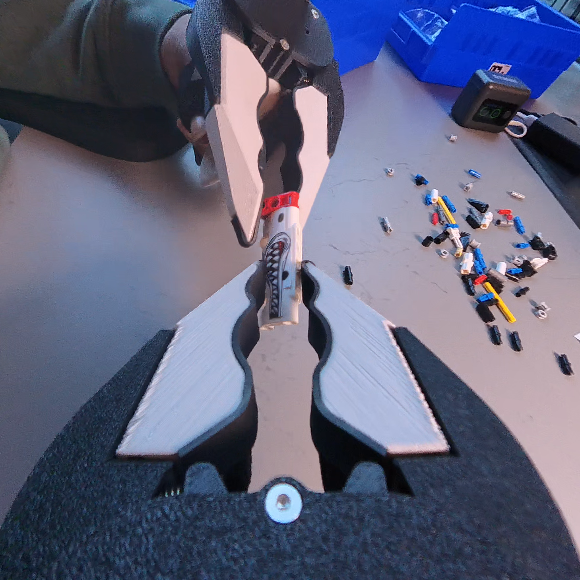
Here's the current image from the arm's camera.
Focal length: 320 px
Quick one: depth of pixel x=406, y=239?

approximately 30.1 centimeters

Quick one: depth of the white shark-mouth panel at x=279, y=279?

approximately 14.4 centimeters

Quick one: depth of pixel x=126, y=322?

approximately 19.6 centimeters

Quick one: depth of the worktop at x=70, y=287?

approximately 20.1 centimeters

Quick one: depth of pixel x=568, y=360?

approximately 25.9 centimeters

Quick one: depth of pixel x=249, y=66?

approximately 16.4 centimeters

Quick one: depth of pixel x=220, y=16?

approximately 16.0 centimeters

